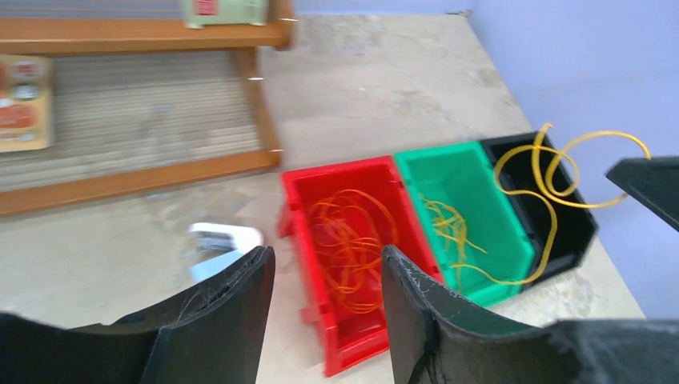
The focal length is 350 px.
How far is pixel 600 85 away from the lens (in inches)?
20.24

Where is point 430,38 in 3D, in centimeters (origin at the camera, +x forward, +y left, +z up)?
(58.7, -14.7, 27.0)

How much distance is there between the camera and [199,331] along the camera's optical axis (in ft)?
0.230

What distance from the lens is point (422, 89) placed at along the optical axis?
528 millimetres

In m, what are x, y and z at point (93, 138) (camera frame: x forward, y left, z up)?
(0.342, 0.252, 0.057)

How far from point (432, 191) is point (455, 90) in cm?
20.3

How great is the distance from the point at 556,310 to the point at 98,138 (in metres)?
0.574

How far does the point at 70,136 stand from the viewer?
335mm

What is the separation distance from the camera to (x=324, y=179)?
327 mm

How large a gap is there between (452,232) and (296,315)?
0.219 m

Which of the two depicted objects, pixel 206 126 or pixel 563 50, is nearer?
pixel 206 126

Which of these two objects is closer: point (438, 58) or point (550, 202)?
point (550, 202)

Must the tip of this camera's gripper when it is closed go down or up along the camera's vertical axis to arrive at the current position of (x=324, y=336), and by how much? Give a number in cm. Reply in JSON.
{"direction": "down", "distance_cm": 8.9}

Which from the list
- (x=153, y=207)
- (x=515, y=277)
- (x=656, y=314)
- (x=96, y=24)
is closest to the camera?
(x=96, y=24)

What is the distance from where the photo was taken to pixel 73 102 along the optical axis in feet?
1.141

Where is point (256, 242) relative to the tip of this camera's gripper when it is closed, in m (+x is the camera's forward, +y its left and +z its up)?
(0.181, 0.076, -0.020)

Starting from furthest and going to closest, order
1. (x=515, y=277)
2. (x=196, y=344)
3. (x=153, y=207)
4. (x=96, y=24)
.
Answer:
(x=515, y=277) > (x=153, y=207) > (x=96, y=24) > (x=196, y=344)

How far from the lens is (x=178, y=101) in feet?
1.275

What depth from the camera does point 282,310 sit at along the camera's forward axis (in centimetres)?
33.7

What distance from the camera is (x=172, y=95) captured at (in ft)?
1.274

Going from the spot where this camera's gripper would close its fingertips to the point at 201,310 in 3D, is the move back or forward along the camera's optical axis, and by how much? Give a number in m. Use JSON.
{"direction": "back", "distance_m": 0.070}

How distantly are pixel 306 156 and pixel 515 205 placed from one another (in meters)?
0.246

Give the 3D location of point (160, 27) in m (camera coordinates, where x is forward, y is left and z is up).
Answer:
(0.235, 0.127, 0.116)

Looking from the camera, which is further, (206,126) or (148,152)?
(206,126)

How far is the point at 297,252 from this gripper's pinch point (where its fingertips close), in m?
0.220

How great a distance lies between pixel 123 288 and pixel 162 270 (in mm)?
33

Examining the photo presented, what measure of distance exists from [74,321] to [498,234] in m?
0.419
